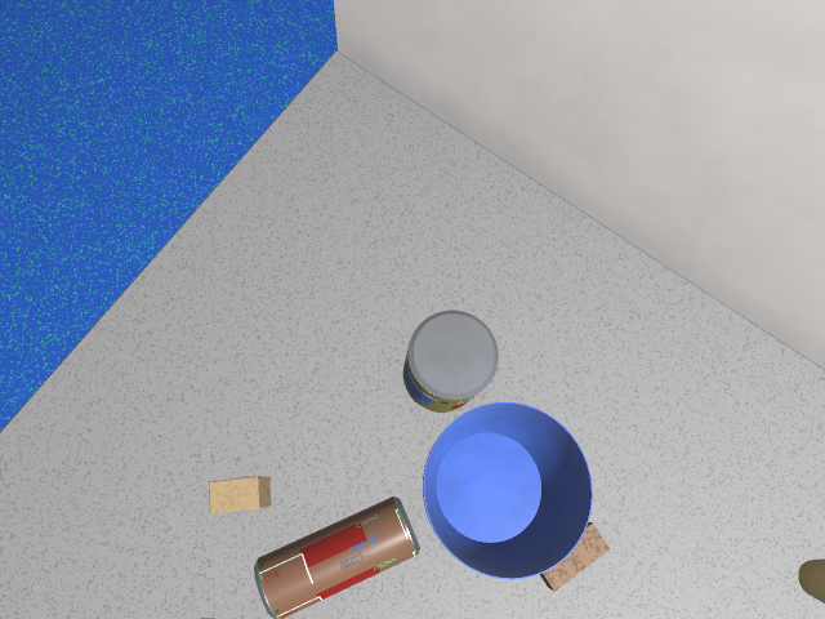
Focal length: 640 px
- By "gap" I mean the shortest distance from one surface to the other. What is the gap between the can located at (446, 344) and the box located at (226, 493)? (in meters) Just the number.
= 0.149
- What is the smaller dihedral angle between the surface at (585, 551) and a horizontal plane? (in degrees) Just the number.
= 0
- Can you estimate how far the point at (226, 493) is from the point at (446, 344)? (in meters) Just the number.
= 0.218
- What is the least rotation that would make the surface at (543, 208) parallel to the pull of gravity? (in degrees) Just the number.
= 90
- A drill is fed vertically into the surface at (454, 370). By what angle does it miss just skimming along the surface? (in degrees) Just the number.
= 90
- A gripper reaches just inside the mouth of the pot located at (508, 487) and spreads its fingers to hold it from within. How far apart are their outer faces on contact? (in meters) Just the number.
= 0.134
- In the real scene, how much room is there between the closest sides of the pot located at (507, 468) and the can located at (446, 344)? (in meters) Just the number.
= 0.009
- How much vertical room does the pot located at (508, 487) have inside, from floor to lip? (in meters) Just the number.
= 0.091
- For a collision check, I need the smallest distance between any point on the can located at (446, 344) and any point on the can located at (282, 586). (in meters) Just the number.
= 0.085
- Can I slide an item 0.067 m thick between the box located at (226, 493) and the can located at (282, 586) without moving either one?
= Nope
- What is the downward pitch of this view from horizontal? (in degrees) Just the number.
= 75
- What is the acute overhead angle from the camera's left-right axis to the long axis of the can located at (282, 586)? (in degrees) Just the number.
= 24
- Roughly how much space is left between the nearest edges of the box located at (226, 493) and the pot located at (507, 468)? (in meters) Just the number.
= 0.134
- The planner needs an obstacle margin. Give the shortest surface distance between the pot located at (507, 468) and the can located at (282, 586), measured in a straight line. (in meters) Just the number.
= 0.017
